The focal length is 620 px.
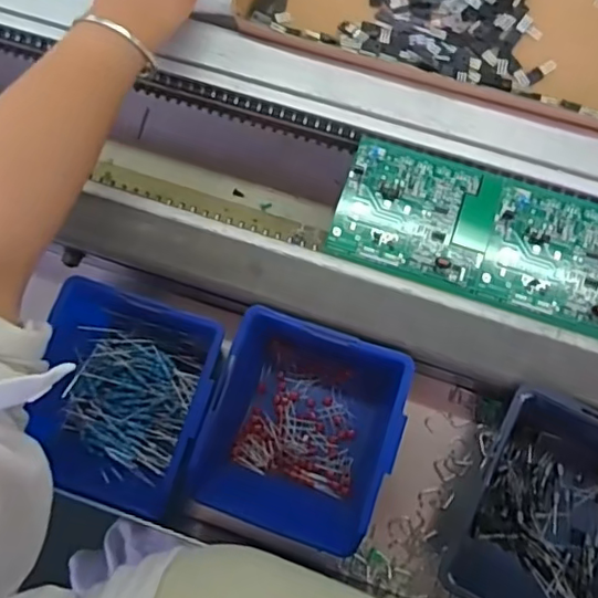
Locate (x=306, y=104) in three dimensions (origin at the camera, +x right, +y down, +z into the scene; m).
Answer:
(0.006, -0.149, 0.463)

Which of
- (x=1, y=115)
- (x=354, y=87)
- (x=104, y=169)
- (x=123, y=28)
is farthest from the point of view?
(x=104, y=169)

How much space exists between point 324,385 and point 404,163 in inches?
6.95

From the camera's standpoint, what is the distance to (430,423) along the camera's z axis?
0.463 metres

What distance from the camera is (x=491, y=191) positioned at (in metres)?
0.444

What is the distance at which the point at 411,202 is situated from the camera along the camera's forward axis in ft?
1.466

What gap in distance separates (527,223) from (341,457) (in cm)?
21.6

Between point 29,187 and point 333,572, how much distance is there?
0.324 metres

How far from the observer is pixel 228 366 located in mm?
421

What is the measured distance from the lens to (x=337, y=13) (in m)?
0.481

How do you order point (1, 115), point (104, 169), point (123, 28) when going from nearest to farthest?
point (1, 115), point (123, 28), point (104, 169)

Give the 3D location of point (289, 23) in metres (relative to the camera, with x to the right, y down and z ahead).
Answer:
(-0.008, -0.222, 0.484)

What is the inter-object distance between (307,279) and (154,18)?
209 mm

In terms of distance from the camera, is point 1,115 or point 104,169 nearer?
point 1,115

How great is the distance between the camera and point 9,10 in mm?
521

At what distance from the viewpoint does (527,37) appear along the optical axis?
0.460m

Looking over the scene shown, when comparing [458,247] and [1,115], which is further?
[458,247]

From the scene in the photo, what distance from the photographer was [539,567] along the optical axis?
432mm

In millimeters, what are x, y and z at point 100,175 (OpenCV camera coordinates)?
(-186, -117, 588)

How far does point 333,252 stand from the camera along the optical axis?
444 millimetres

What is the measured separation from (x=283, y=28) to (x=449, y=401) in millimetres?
319

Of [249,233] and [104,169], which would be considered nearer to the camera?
[249,233]

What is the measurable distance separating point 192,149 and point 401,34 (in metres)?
0.241
